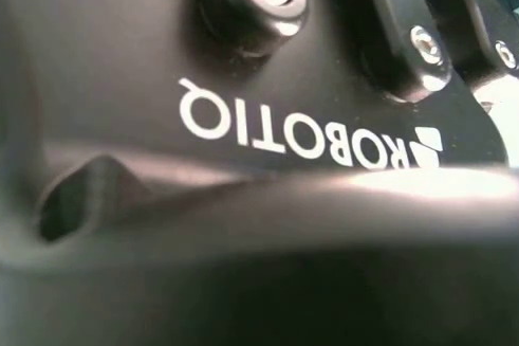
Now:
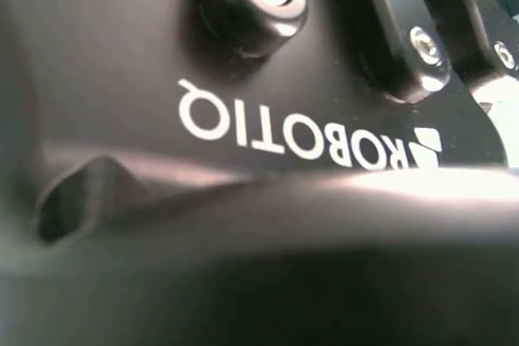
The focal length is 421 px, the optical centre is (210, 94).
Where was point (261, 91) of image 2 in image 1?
moved
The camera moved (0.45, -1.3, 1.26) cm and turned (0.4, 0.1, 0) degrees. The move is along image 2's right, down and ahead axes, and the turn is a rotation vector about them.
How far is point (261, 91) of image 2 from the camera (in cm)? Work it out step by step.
Match in image 1: it moved, so can't triangulate
Depth by eye ≈ 7.6 cm
